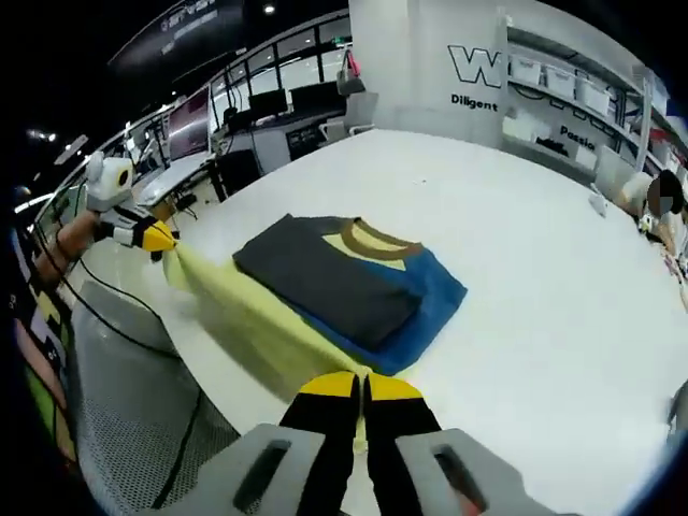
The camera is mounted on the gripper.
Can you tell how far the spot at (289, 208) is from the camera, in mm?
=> about 465 millimeters
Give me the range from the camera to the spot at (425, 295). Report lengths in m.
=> about 0.263 meters
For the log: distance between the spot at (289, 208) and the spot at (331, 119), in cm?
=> about 219.1 centimeters
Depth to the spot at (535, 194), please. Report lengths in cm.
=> about 47.5 centimeters
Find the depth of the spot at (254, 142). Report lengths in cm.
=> about 198.9 centimeters
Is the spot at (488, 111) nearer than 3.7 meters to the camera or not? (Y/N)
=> Y
